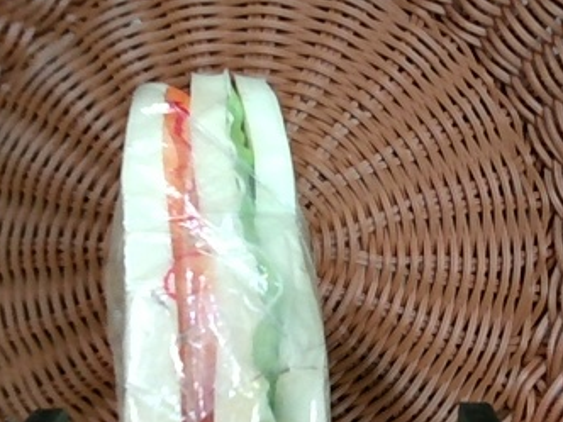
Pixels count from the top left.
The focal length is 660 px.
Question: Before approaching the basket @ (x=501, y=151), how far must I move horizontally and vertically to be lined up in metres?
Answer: 0.084 metres right; 0.047 metres up

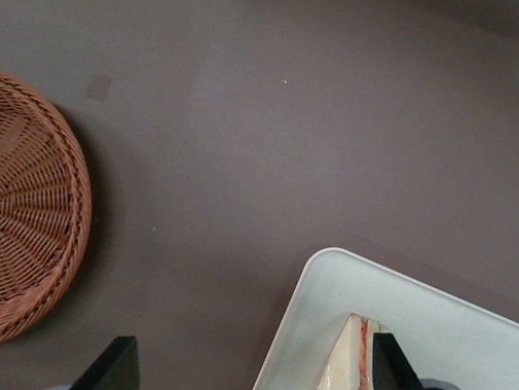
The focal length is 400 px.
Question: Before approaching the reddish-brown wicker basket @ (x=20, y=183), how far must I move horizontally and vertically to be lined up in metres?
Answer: 0.280 metres left; 0.017 metres up

